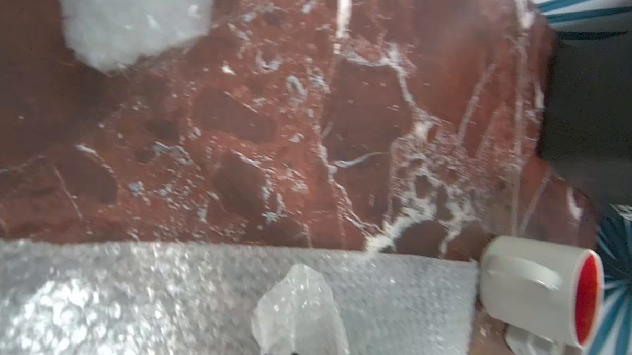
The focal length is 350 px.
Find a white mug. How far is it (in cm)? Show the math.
Position in the image: (540, 280)
Endpoints: (531, 332), (548, 242)
Size in pixels = √((548 − 531)² + (332 − 242)²) = 92 px
Actual size ≈ 8.3 cm
Distance = focal length × actual size / size in pixels = 350 × 8.3 / 92 = 31.6 cm
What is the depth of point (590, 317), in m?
0.34
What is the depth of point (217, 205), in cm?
19.7
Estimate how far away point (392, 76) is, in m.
0.28
